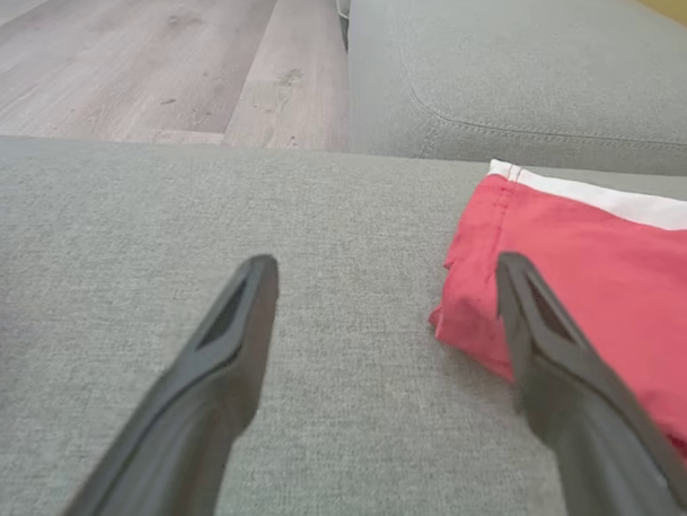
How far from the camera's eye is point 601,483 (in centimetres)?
6.5

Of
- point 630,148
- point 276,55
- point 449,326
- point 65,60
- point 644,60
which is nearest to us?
point 449,326

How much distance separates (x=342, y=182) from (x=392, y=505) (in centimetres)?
18.3

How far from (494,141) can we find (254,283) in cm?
44.7

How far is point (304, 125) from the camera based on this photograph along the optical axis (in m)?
1.226

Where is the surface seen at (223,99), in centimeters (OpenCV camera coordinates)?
(-27.8, -37.2, 130.0)

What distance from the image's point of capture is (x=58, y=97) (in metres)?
1.236

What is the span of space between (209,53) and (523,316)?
63.81 inches

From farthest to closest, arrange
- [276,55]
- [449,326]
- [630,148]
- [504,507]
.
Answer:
[276,55]
[630,148]
[449,326]
[504,507]

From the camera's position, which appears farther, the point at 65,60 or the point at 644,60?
the point at 65,60

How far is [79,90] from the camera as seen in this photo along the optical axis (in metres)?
1.267

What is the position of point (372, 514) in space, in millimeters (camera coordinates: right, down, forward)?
(8, 69, 152)

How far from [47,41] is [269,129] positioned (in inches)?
30.60

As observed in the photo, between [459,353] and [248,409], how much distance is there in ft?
0.409

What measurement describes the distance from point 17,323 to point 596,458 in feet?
0.643

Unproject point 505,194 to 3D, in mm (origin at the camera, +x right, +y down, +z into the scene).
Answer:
(81, -31, 269)

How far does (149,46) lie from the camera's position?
1542 millimetres

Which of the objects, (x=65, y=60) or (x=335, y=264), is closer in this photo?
(x=335, y=264)

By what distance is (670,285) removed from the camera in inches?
8.62

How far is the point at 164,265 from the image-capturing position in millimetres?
229

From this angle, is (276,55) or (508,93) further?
(276,55)

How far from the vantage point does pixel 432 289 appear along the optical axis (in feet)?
0.740

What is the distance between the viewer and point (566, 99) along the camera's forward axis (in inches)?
20.57
